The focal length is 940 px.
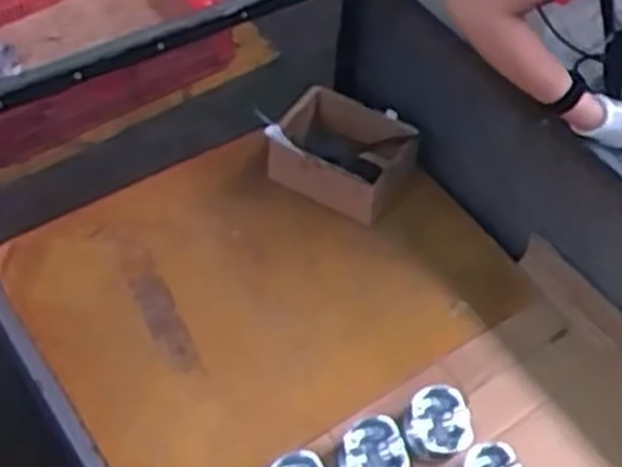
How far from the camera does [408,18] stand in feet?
4.544

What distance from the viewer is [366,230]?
4.699ft

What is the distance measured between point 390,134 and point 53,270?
1.752 ft

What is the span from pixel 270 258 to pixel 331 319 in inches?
5.19

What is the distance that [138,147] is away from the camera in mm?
2014

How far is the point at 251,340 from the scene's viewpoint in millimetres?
1293

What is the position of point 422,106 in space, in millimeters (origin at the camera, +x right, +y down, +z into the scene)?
(169, -193, 1406)

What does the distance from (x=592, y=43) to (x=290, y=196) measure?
504 millimetres

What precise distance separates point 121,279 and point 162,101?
33.03 inches

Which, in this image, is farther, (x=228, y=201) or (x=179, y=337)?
(x=228, y=201)

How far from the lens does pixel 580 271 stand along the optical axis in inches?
52.06

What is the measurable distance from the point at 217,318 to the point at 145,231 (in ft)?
0.594

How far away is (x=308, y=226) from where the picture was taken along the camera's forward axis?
4.642 ft

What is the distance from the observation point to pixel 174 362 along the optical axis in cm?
126.4

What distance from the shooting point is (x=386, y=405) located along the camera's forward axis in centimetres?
122.5

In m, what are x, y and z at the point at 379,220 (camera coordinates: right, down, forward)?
(0.106, -0.021, 1.450)

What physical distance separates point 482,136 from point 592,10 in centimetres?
24.5

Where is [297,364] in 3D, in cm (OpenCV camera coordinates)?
(-1.7, 17.3, 127.3)

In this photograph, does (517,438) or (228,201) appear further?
(228,201)

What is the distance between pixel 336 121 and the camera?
150.6 centimetres
